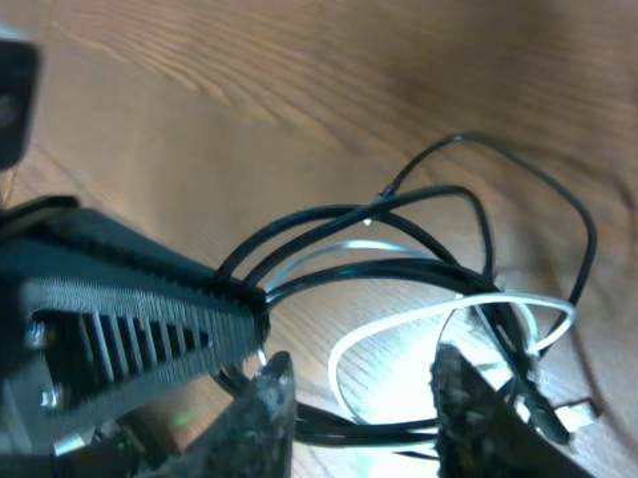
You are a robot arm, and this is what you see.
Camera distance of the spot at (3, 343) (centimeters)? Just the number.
12.3
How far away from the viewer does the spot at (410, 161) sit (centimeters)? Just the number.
32.2
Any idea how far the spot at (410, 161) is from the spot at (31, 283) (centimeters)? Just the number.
25.9
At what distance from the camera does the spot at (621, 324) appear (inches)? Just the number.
9.2
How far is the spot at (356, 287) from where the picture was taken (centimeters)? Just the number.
34.9
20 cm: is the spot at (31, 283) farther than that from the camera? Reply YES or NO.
NO
